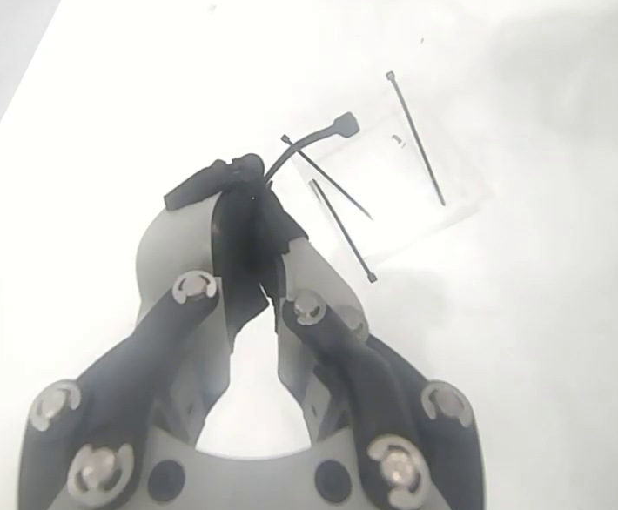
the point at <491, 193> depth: 28 centimetres
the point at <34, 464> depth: 6 centimetres
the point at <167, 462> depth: 6 centimetres
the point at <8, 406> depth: 37 centimetres
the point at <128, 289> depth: 34 centimetres
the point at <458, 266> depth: 29 centimetres
